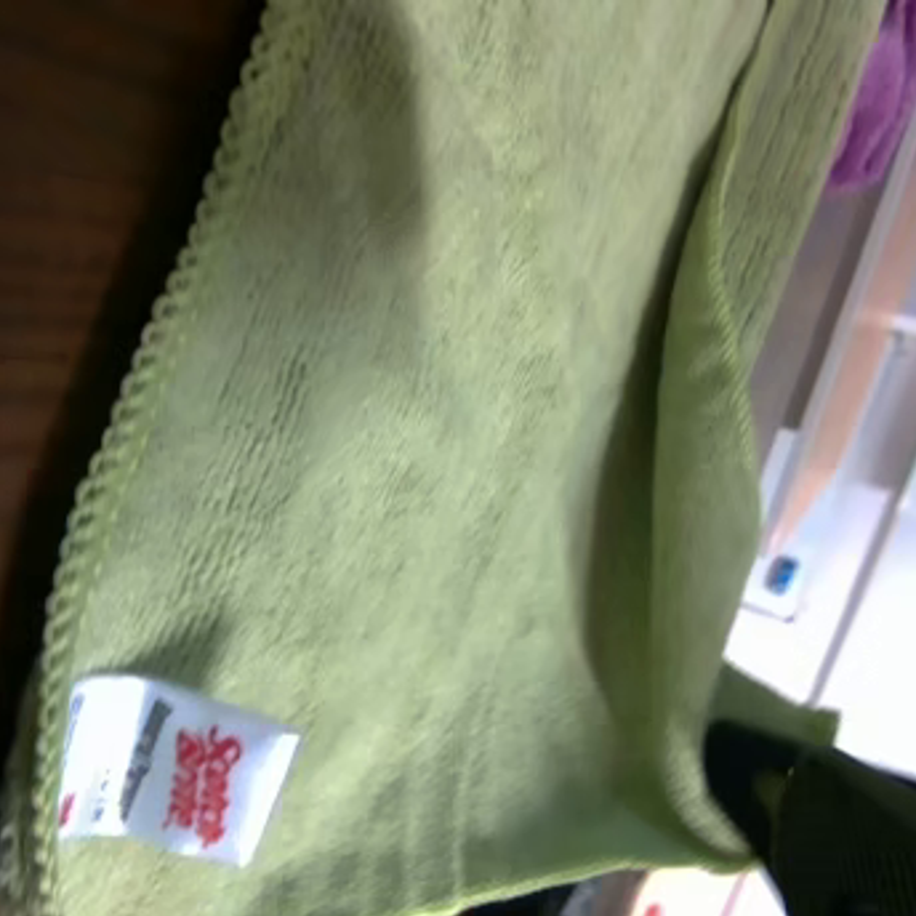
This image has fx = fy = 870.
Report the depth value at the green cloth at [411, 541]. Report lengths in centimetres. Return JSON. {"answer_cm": 16.9}
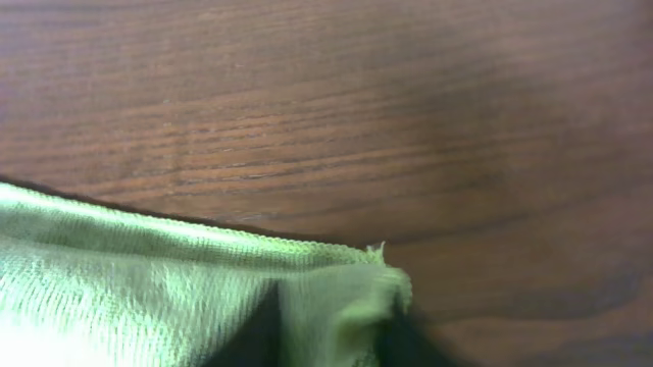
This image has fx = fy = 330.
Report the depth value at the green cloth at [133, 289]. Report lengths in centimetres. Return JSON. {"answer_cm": 12.0}
